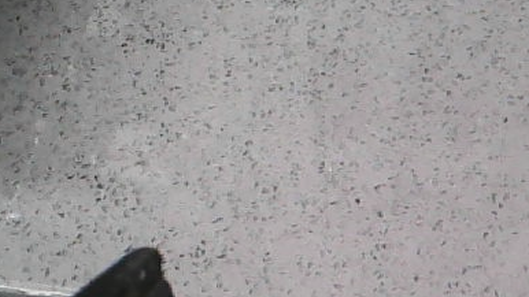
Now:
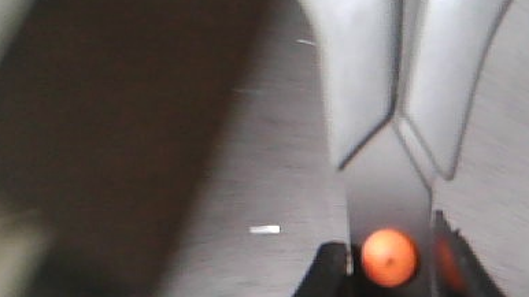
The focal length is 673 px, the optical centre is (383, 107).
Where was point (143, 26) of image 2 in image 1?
out of view
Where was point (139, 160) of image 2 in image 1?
out of view
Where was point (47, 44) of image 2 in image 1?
out of view
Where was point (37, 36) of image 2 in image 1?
out of view
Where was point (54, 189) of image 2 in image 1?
out of view
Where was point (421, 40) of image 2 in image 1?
out of view
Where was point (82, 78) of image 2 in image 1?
out of view
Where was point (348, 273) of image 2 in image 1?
on the gripper
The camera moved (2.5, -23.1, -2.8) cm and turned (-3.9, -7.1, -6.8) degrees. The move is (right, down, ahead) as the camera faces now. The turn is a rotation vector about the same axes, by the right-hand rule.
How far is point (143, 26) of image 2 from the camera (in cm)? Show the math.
Match in image 1: out of view, so can't triangulate
Depth by eye ≈ 26.2 cm
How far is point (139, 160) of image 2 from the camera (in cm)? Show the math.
Match in image 1: out of view, so can't triangulate
Depth by eye ≈ 28.8 cm
